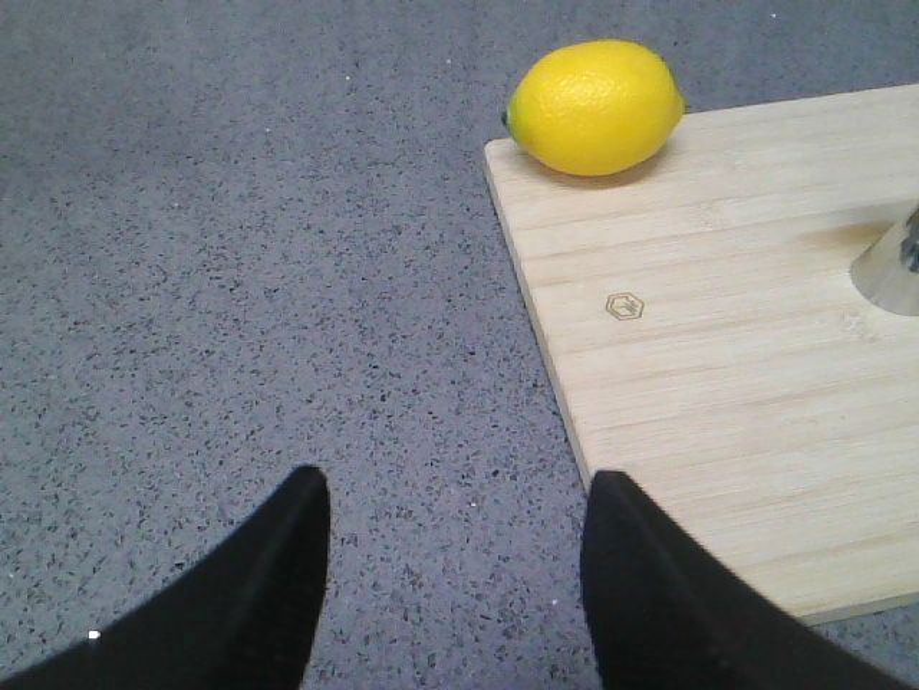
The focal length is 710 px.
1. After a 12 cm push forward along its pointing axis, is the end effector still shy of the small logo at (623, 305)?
yes
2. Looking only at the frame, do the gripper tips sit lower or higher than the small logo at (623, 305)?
The gripper tips are lower in the frame.
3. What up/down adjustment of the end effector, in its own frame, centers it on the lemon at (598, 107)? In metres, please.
You'd move 0.046 m up.
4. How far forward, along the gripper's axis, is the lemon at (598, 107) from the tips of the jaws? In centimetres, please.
25.3 cm ahead.
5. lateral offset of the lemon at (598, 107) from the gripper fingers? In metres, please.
Best guess: 0.069 m right.
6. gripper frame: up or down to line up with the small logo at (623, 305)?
You'd move down.
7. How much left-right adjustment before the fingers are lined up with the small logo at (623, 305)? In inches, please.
Close to 3.0 in right.
